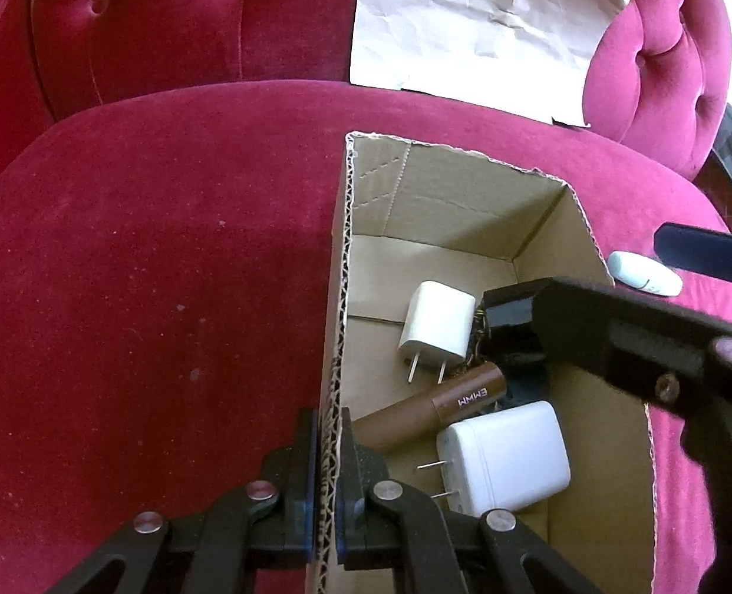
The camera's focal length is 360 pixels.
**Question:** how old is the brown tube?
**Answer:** can't tell from the photo

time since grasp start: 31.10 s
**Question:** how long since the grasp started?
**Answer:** 31.10 s

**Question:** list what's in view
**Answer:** open box, two white plug-in chargers, brown tube, small pale rounded object, crumpled paper sheet, red tufted seat, black gripper parts

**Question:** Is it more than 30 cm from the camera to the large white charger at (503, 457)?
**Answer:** No

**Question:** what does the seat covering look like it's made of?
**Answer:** It looks like a soft velvet-like fabric.

